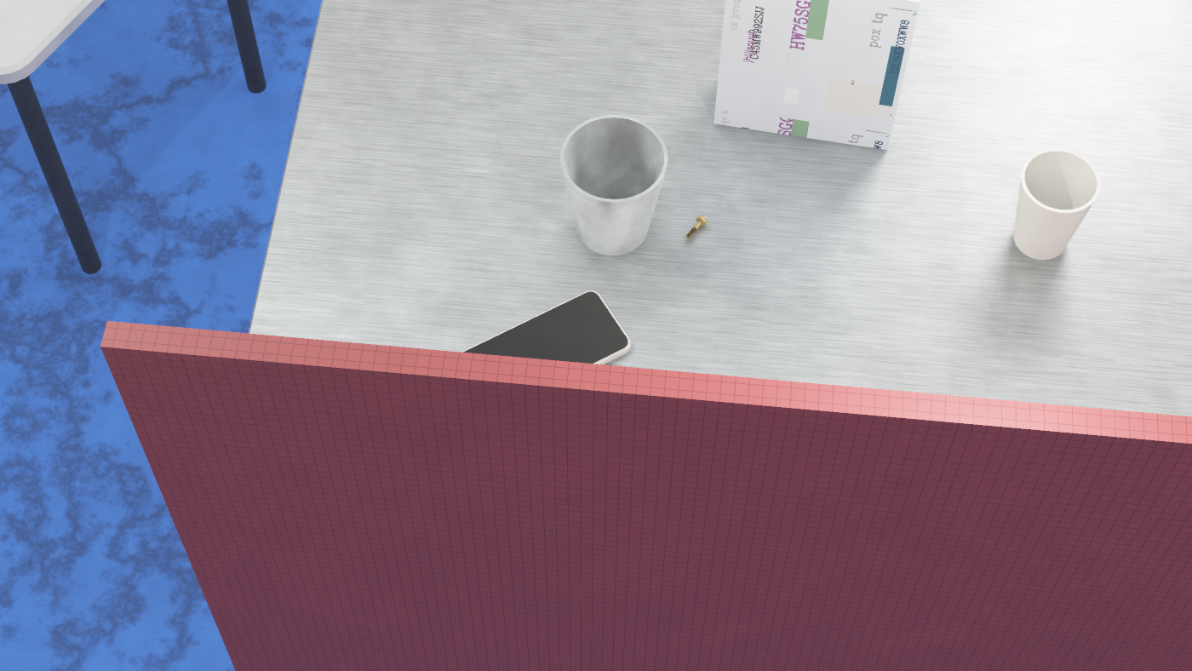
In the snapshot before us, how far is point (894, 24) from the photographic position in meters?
1.634

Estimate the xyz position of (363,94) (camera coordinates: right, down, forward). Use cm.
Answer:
(-21.4, -22.2, 181.0)

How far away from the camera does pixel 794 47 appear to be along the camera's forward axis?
168.2 cm

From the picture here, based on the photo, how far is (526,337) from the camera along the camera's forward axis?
1668mm

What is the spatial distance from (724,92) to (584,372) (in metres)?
0.540

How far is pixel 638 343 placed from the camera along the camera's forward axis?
1.675 metres

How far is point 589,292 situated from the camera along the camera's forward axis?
169.1 centimetres

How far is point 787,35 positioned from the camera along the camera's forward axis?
1.671m

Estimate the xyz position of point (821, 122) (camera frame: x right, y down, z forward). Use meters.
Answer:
(0.203, -0.192, 1.763)

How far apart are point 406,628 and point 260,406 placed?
1.264ft

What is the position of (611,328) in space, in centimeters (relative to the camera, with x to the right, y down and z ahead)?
(1.3, -0.6, 167.3)

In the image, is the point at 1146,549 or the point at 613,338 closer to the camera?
the point at 1146,549

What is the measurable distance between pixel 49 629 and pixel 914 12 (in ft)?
4.720

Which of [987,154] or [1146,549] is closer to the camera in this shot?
[1146,549]

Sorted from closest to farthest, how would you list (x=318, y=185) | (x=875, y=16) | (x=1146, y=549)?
(x=1146, y=549), (x=875, y=16), (x=318, y=185)

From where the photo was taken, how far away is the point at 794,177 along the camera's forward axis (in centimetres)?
176.5

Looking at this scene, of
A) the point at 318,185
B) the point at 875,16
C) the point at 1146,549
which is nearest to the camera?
the point at 1146,549

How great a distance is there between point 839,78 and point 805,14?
0.086 meters

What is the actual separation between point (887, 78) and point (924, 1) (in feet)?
0.690

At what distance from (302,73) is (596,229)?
1.370 metres

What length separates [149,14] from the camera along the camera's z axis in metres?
2.999

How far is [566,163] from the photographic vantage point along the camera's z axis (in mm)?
1665

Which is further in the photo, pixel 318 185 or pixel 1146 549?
pixel 318 185
